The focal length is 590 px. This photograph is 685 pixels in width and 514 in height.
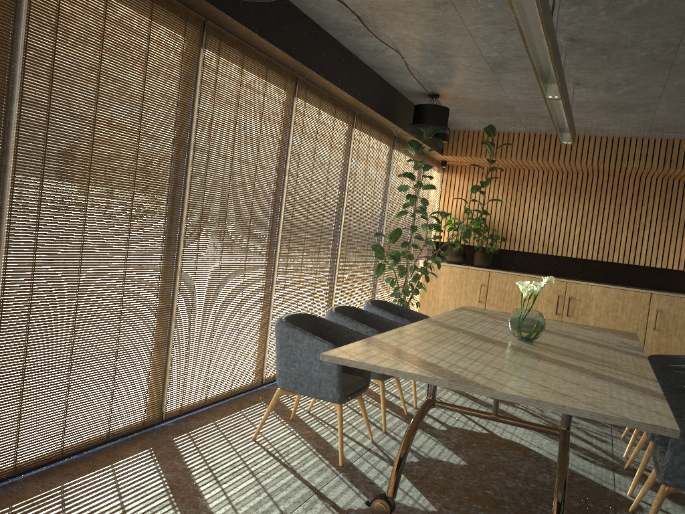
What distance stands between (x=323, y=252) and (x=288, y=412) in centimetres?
211

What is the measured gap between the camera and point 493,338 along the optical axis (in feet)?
15.4

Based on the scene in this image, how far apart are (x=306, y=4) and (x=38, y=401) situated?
366 cm

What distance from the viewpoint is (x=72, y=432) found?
3739mm

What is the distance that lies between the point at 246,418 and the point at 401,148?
4.91 meters

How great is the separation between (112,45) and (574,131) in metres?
4.67

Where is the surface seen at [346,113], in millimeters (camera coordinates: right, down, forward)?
(42, -1652, 6830)

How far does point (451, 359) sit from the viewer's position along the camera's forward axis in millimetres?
3684

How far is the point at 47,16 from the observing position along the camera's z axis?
321 cm

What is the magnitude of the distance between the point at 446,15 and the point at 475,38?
58 centimetres

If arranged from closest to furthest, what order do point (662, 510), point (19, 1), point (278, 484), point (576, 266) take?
point (19, 1) < point (278, 484) < point (662, 510) < point (576, 266)

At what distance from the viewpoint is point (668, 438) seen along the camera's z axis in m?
3.85

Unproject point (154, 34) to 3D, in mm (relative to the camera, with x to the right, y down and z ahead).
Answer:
(-1252, -1479, 3945)

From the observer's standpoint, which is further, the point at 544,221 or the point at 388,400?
the point at 544,221

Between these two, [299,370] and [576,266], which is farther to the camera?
[576,266]

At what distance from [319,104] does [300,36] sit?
1063 millimetres

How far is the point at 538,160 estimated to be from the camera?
925 centimetres

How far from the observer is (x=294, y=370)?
433 centimetres

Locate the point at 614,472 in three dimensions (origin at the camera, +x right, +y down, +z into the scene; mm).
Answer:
(2147, 1698, 4685)

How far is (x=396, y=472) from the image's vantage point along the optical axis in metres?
3.46

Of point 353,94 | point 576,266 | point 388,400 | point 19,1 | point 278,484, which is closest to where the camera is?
point 19,1

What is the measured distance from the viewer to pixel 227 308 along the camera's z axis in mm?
5135
